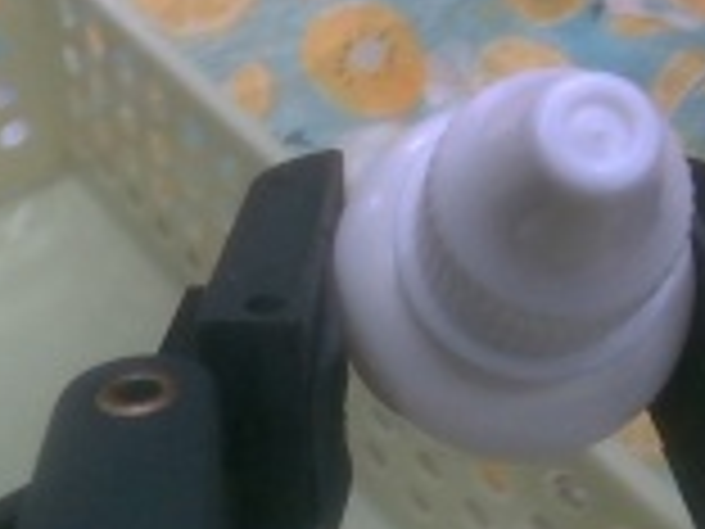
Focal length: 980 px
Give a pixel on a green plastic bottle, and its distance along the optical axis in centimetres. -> no green plastic bottle visible
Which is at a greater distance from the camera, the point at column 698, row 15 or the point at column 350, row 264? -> point at column 698, row 15
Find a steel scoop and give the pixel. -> steel scoop not visible
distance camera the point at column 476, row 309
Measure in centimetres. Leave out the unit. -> 7.8
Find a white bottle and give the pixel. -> column 521, row 264
